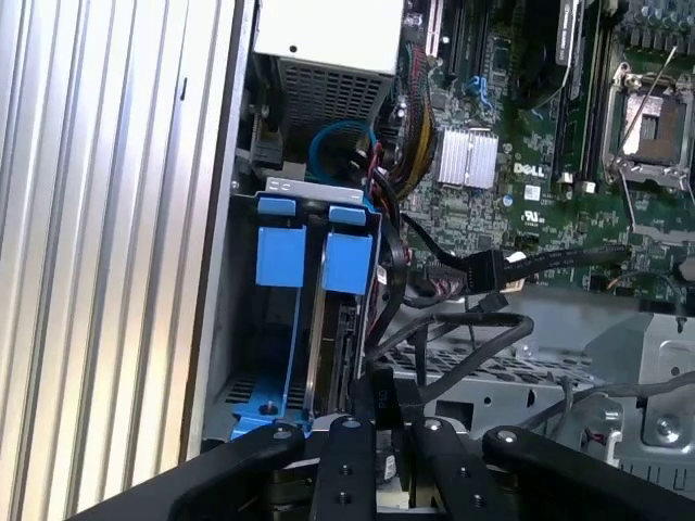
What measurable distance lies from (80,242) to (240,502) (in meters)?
0.30

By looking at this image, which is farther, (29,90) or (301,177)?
(29,90)

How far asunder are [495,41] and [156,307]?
342 mm

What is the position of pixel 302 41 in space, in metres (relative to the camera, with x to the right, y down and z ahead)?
(-0.020, -0.096, 0.183)

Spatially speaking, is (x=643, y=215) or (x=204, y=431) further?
(x=643, y=215)

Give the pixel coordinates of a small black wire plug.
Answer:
(380, 389)

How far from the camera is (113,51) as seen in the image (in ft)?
1.09

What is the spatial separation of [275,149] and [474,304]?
0.709 feet

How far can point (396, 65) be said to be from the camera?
0.620 feet

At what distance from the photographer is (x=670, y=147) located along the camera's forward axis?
0.35 m

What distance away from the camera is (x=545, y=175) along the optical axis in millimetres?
345

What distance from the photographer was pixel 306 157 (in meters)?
0.27

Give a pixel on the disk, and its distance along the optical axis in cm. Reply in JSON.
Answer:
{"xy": [317, 359], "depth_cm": 20.2}

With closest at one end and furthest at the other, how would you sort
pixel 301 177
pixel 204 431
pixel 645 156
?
pixel 204 431 → pixel 301 177 → pixel 645 156

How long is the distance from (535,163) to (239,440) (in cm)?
32.2

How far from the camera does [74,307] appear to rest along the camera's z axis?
12.97 inches

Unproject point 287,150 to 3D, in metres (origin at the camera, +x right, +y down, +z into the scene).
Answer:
(-0.037, -0.069, 0.259)

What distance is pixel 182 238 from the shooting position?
340 millimetres

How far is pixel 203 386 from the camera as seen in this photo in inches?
7.06
